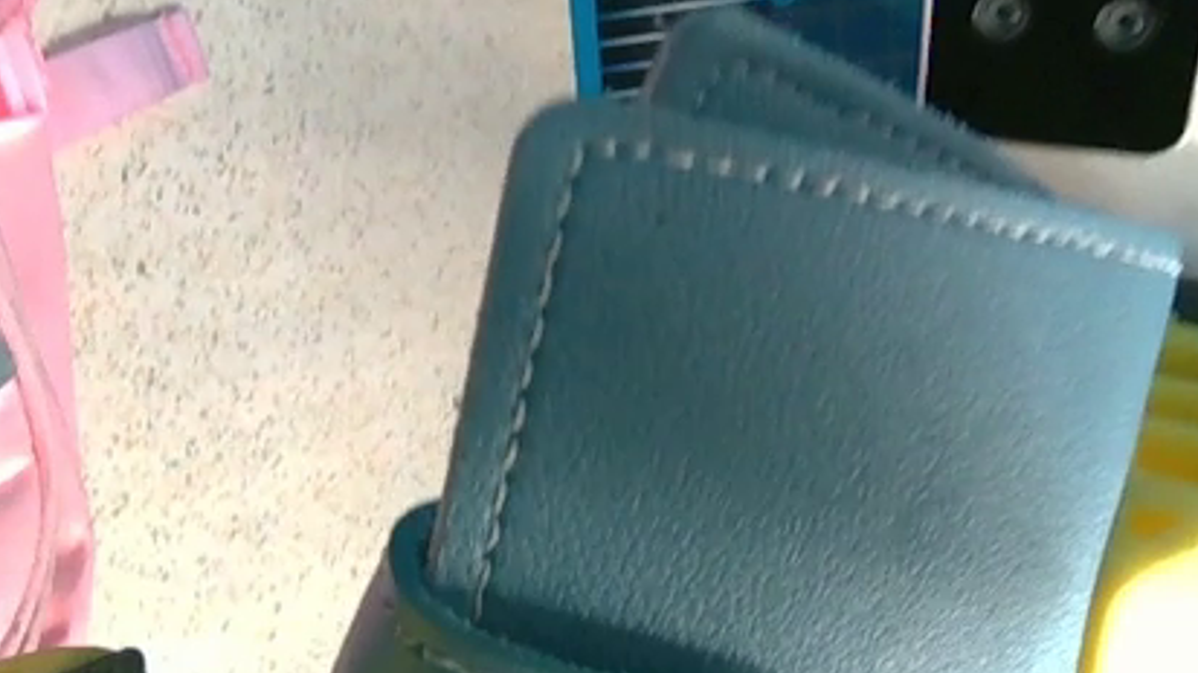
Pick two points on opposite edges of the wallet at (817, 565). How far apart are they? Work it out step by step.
Actual size ≈ 4.5 cm
Opposite edges: (446, 487), (1082, 621)
Apparent size = √((1082 - 446)² + (621 - 487)²) = 650 px
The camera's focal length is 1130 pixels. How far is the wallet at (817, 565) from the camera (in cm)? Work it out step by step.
Distance = focal length × actual size / apparent size = 1130 × 4.5 / 650 = 7.8 cm
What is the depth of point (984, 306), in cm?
7.3
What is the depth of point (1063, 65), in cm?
17.3
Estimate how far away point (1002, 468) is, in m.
0.075
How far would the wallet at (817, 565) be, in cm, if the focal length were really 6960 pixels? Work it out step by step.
Distance = focal length × actual size / apparent size = 6960 × 4.5 / 650 = 48.2 cm
